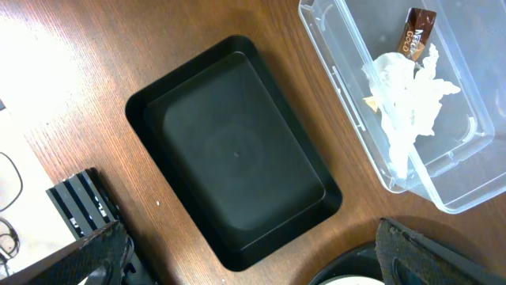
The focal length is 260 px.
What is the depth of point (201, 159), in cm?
36.5
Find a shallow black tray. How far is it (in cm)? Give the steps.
Location: (215, 123)
Opposite edges: (181, 66), (288, 240)
Size in pixels = √((288 − 181)² + (240 − 66)²) = 204 px
Actual size ≈ 28.4 cm
Distance from the camera = focal length × actual size ÷ size in pixels = 260 × 28.4 ÷ 204 = 36.2 cm
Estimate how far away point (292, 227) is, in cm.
37.3
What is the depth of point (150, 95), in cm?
34.9
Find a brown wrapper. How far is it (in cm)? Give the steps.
Location: (421, 19)
Opposite edges: (404, 30), (427, 37)
Size in pixels = √((427 − 404)² + (37 − 30)²) = 24 px
Actual size ≈ 3.3 cm
Distance from the camera = focal length × actual size ÷ size in pixels = 260 × 3.3 ÷ 24 = 35.8 cm
